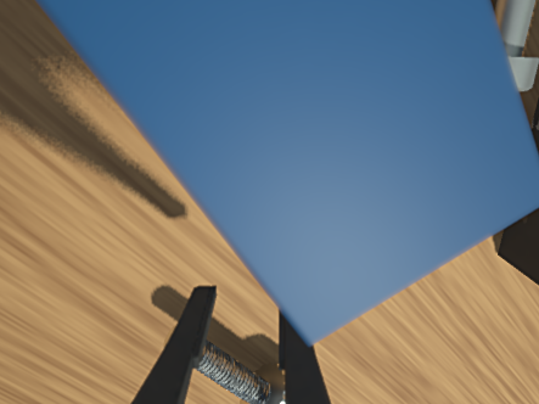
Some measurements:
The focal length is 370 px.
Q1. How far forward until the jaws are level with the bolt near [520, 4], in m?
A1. 0.031 meters

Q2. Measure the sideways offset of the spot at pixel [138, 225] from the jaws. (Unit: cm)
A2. 4.5 centimeters to the left

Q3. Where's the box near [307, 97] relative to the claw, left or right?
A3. right

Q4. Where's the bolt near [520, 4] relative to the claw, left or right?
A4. right

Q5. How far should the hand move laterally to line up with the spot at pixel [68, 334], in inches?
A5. 3.1 inches to the left

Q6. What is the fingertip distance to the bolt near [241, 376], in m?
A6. 0.054 meters

